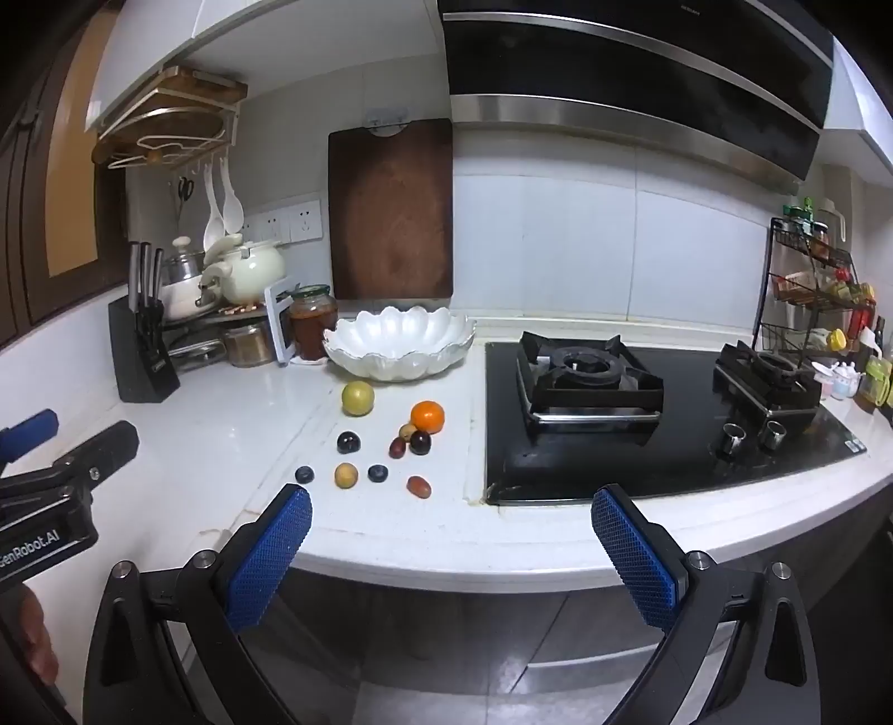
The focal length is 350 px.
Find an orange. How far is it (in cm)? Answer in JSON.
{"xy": [426, 416], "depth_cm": 42.9}
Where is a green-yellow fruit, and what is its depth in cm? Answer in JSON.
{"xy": [358, 396], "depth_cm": 46.6}
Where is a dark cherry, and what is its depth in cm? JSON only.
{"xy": [349, 441], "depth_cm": 40.1}
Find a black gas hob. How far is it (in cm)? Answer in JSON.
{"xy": [671, 454], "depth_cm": 36.7}
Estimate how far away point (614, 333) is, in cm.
72.6
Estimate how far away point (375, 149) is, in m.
0.577
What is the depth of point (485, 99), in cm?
44.6
